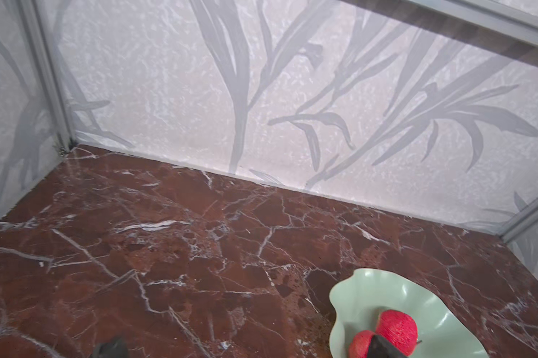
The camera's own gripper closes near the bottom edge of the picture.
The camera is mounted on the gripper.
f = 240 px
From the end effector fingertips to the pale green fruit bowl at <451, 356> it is 16.2 inches.
